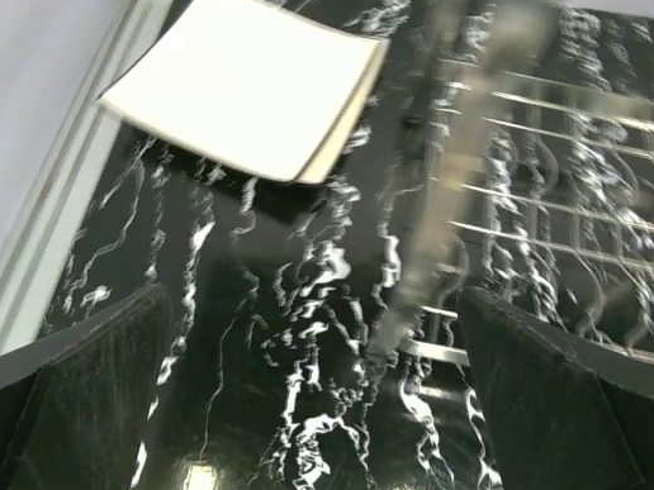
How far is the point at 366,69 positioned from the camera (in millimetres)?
523

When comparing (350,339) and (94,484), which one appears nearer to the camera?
(94,484)

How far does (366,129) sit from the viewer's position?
52.2 cm

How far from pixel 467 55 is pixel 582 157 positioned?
7.07 inches

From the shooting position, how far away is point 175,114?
0.476 metres

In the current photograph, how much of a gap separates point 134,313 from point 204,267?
33.1cm

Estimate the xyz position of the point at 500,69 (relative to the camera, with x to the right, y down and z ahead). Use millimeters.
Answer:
(71, -72, 201)

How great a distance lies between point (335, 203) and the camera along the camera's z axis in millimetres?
480

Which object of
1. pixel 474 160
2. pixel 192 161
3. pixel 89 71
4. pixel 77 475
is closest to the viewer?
pixel 77 475

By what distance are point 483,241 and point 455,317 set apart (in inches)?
3.31

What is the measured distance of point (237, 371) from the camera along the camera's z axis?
404 millimetres

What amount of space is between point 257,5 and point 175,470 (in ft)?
1.558

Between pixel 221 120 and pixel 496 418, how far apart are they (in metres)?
0.419

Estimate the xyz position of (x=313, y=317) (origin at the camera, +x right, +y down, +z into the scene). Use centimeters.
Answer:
(-1.2, 6.2, 42.9)

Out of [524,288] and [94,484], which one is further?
[524,288]

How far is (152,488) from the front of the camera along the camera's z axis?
0.364 m

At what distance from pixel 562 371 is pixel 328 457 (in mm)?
327

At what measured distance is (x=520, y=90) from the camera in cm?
56.1

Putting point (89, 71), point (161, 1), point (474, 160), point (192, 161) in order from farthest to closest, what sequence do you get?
point (161, 1) → point (89, 71) → point (192, 161) → point (474, 160)

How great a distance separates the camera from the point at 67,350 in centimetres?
9.2

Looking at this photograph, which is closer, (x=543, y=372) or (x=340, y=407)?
(x=543, y=372)

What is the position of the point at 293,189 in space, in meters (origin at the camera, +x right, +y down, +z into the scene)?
(-0.033, -0.055, 0.484)

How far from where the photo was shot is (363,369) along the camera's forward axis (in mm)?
412
